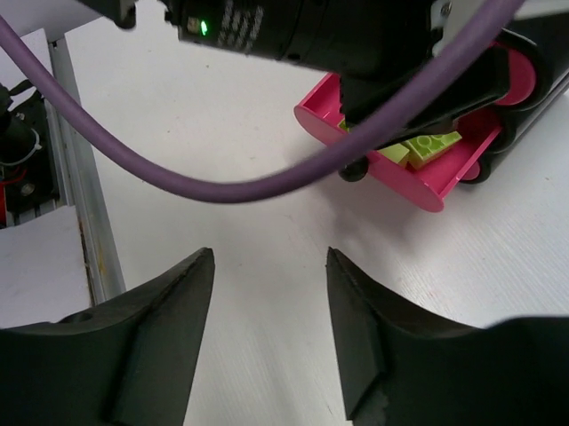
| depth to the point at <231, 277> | 391 mm |
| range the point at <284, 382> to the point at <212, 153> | 298 mm |
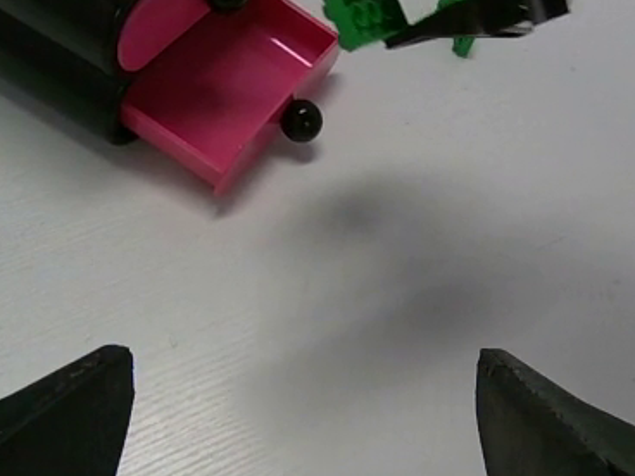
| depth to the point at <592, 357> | 462 mm |
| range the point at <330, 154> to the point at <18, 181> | 217 mm |
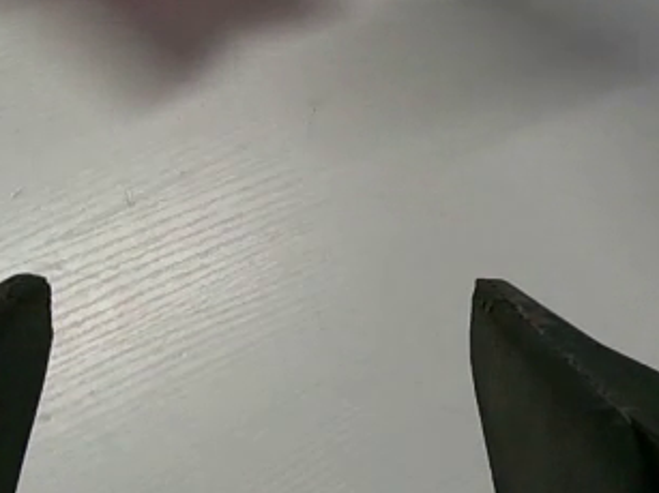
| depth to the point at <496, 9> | 445 mm |
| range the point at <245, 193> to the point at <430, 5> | 147 mm |
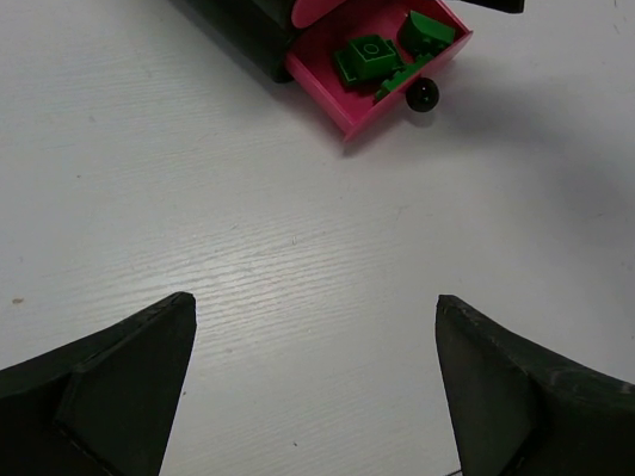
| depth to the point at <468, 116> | 459 mm |
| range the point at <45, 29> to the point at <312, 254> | 298 mm |
